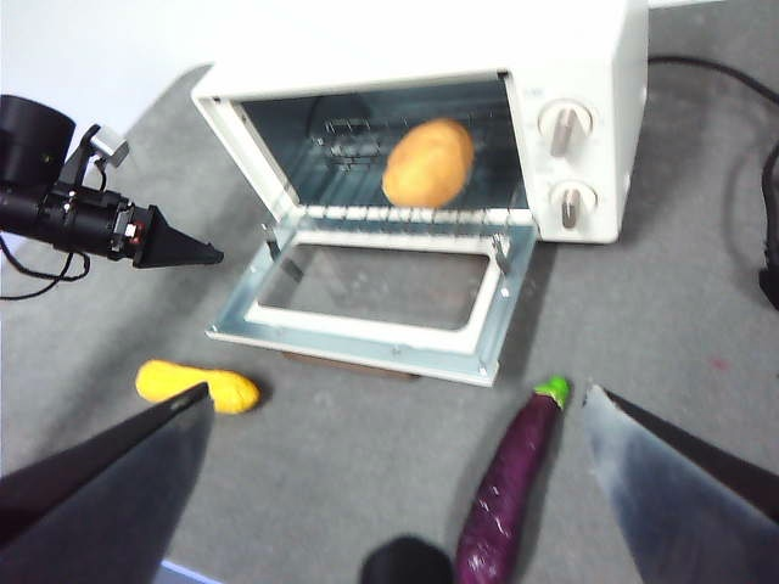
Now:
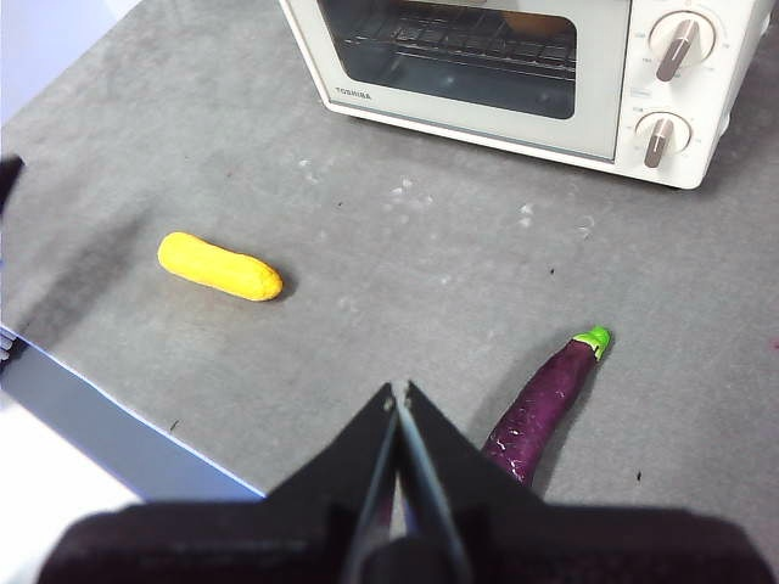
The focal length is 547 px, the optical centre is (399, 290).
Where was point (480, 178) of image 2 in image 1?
[428, 262]
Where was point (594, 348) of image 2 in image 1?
[555, 398]
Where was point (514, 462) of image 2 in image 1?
[499, 520]
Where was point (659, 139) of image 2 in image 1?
[569, 205]
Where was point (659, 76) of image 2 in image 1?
[553, 155]
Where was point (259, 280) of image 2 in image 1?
[236, 392]
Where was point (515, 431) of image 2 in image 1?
[496, 489]
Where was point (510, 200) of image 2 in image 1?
[457, 276]
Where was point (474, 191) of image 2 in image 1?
[424, 275]
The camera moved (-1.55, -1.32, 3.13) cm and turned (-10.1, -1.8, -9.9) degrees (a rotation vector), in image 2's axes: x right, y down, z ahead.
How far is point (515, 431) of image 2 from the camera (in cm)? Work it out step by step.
In image 1: (496, 489)
Lens distortion: small
Corrected for the turn = (496, 489) rotated by (10.1, 1.8, 9.9) degrees = (483, 401)
Disparity in x = 483 - 515 = -32 px
Pixels from centre = 483 - 399 = 84 px
Depth = (focal length * move right - pixels from centre * move ahead) / disparity = (547 * (-1.55) - 84 * 3.13) / (-32) = (-847.85 - 262.92) / (-32) = -1110.77 / (-32) = 34.7 cm
